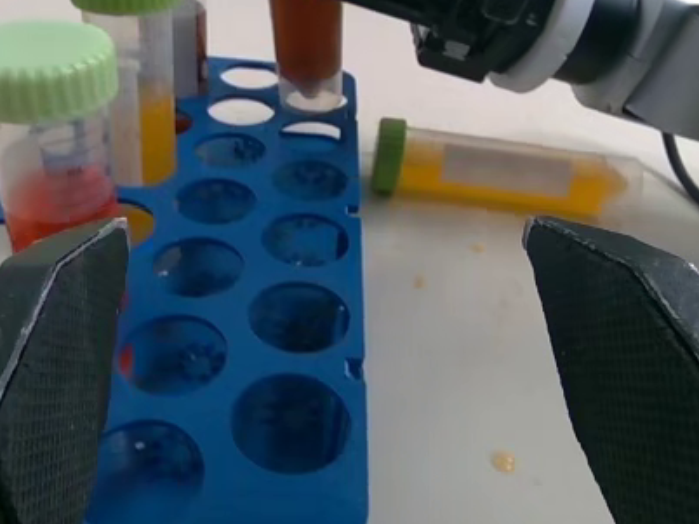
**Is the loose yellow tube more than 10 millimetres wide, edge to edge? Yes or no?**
yes

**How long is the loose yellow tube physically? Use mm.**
109 millimetres

